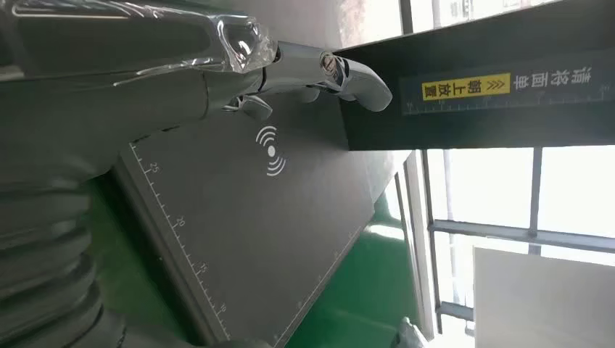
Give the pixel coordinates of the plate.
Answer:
(254, 217)

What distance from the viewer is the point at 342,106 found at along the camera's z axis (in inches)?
15.80

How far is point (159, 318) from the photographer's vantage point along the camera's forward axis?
23.3cm

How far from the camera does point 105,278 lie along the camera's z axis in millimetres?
205
